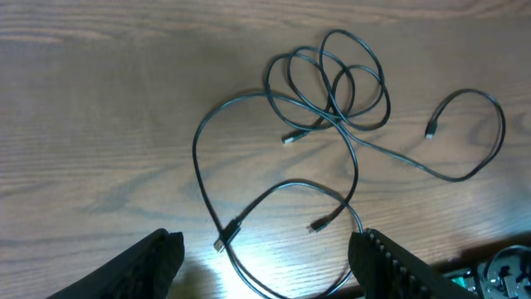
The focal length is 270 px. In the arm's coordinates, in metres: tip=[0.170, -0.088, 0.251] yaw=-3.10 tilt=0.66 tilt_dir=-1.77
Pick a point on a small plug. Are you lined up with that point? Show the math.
Small plug: pixel (231, 231)
Spot straight below the gripper: (228, 211)
Offset right in the image ≈ 0.003 m
Offset up in the image ≈ -0.024 m
Image right, in the arm's axes = (cos(yaw), sin(yaw)) = (cos(-3.10), sin(-3.10)) = (-0.999, -0.042)
Image up, in the arm's axes = (-sin(yaw), cos(yaw)) = (0.042, -0.999)
Move = offset right × image right + offset up × image up = 0.003 × (-0.999, -0.042) + (-0.024) × (0.042, -0.999) = (-0.004, 0.024) m
Goal = tip + move = (0.170, -0.088) + (-0.004, 0.024) = (0.166, -0.064) m
Length of the move = √((-0.004)² + 0.024²) = 0.024 m
Lined up (within 0.02 m)? 0.024 ≥ 0.02, so no
